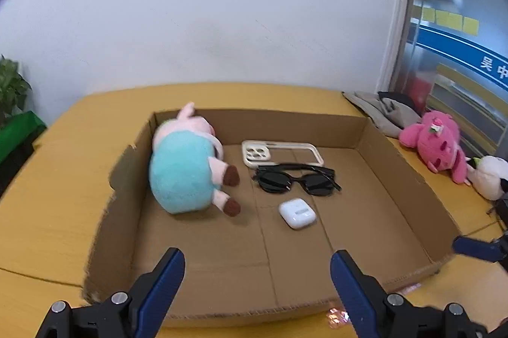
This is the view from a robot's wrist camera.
Question: With the gripper at the image centre, which of its sides is more likely to bump the shallow brown cardboard tray near (398, 168), right or left?
Answer: right

Question: Would the NumPy slice img[:, img.shape[1] // 2:] include the pink plush toy?
Answer: yes

